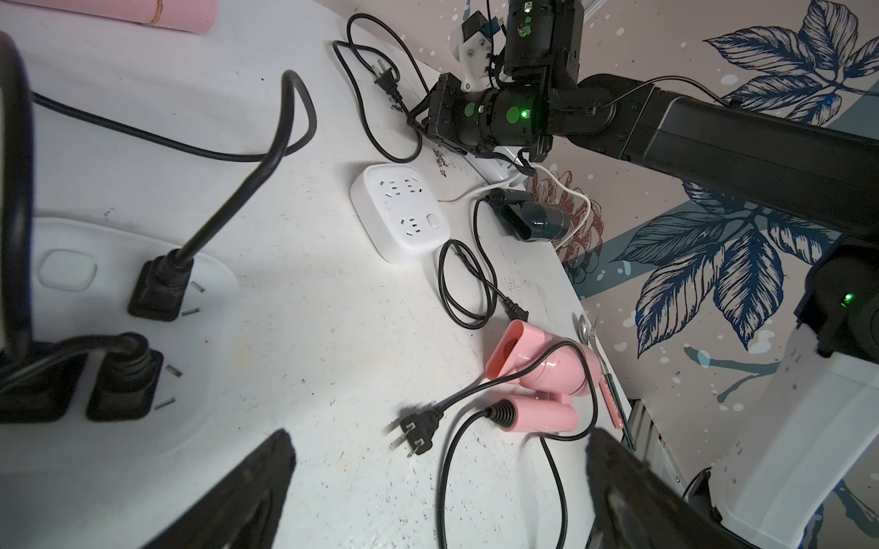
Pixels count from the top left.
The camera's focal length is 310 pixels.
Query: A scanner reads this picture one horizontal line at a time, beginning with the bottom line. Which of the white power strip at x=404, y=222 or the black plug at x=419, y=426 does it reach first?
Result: The black plug
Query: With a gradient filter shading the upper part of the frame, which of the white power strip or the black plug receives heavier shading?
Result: The white power strip
